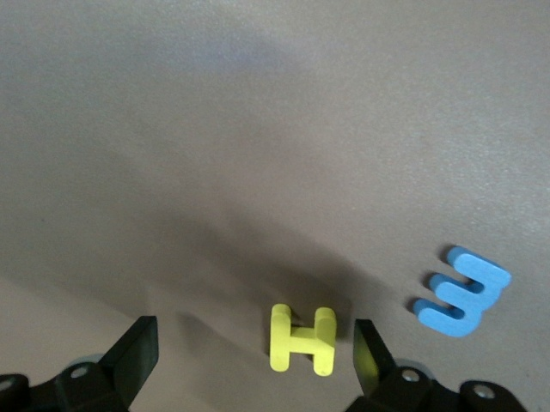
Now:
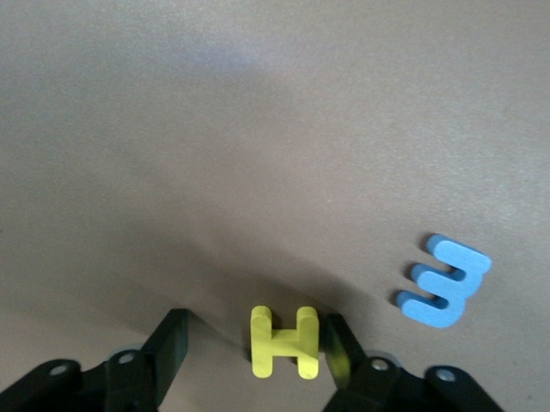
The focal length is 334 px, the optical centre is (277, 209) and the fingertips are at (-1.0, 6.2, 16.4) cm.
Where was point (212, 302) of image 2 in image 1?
[229, 291]
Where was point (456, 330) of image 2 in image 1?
[471, 340]
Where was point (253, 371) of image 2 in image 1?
[271, 364]
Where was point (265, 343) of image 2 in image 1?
[283, 340]
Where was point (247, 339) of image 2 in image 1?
[266, 335]
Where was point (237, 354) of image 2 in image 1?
[255, 347]
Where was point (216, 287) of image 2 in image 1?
[233, 275]
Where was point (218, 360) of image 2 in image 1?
[236, 351]
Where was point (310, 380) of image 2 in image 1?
[324, 377]
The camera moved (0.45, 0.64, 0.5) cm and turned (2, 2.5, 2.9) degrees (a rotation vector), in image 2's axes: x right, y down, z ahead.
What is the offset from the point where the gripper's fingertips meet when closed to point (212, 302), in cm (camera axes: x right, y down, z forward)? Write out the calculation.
Match in image 1: (229, 291)
Lens distortion: small, but there's too little parallax to triangulate reliably
Estimated depth ≈ 14.7 cm
Right of the camera = (x − centre x) × depth / focal length = (212 − 277) × 14.7 / 334 = -2.9 cm
Down from the camera = (y − centre y) × depth / focal length = (302 − 209) × 14.7 / 334 = 4.1 cm
From the fingertips = (right, down, depth) − fingertips = (-2.9, 4.1, 14.7) − (-1.0, 6.2, 16.4) = (-1.9, -2.1, -1.7) cm
Between the fingers? no
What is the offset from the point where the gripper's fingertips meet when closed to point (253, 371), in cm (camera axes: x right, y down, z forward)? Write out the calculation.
Match in image 1: (271, 364)
Lens distortion: small, but there's too little parallax to triangulate reliably
Estimated depth ≈ 14.5 cm
Right of the camera = (x − centre x) × depth / focal length = (253 − 277) × 14.5 / 334 = -1.0 cm
Down from the camera = (y − centre y) × depth / focal length = (371 − 209) × 14.5 / 334 = 7.0 cm
From the fingertips = (right, down, depth) − fingertips = (-1.0, 7.0, 14.5) − (-1.0, 6.2, 16.4) = (0.0, 0.8, -1.9) cm
Between the fingers? yes
